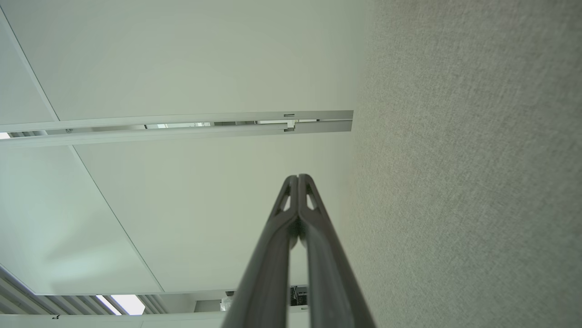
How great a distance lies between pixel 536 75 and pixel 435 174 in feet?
0.321

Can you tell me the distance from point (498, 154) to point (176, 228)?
44.64 inches

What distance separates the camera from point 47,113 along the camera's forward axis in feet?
2.306

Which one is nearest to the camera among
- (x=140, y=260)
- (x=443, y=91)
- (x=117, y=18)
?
(x=443, y=91)

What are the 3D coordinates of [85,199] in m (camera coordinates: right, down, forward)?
(-0.843, 0.150, 0.892)

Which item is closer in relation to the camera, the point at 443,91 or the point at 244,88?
the point at 443,91

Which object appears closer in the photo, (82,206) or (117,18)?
(117,18)

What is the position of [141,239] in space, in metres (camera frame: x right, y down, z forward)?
(-0.708, 0.360, 1.045)

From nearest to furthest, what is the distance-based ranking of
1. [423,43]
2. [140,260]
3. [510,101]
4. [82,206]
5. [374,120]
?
[510,101] < [423,43] < [374,120] < [82,206] < [140,260]

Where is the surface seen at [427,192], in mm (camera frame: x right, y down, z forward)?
(124, 27, 203)

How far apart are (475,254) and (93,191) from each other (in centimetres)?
116.5

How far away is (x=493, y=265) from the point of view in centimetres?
14.4

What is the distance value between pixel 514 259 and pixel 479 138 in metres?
0.078

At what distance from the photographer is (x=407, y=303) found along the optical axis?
24.4 cm

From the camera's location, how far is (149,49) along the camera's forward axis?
626mm

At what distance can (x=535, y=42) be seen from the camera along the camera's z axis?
0.111 meters

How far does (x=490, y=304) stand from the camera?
5.77 inches

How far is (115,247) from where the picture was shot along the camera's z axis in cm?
105.3

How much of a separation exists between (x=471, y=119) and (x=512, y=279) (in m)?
0.105

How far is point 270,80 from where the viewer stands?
68.8cm

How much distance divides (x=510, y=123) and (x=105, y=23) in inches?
33.93

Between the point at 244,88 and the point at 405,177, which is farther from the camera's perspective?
the point at 244,88

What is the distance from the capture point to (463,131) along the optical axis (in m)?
0.162
